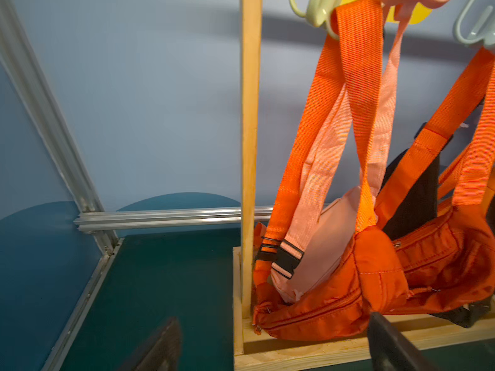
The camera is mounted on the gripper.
How far does the arm still need to advance before the fingertips are even with the green hook seen at 317,8? Answer in cm. Digits only. Answer: 17.4
In the wrist cam, what up/down offset separates the end effector's pointing axis from the green hook seen at 317,8? Answer in cm. Digits only. Positive means up. Answer: 14.1
Which way to the green hook seen at 317,8 from the tool tip, left or right? Answer: right
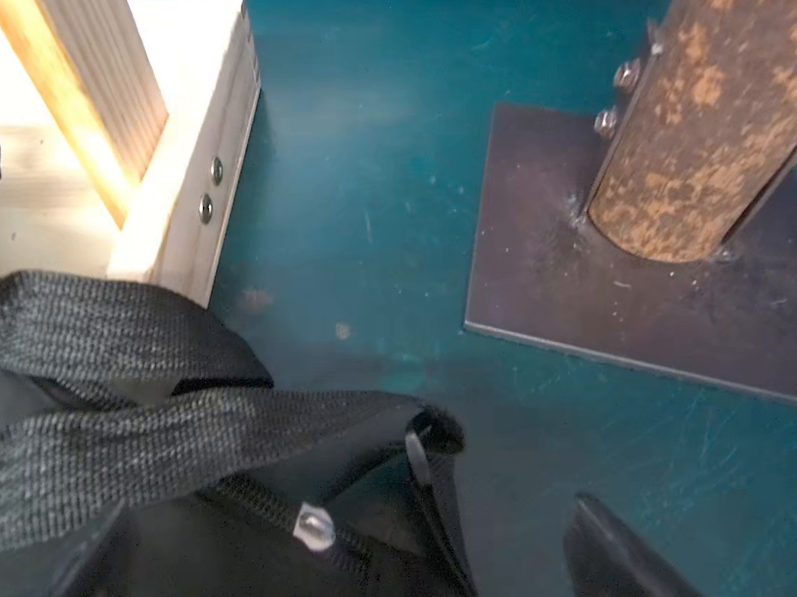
How far does the arm still need to advance before the fingertips are even with the metal plate seen at 647,302? Answer in cm. Digits only. Answer: 11.2
Which way to the metal plate seen at 647,302 from the tool tip, left or right? Answer: right
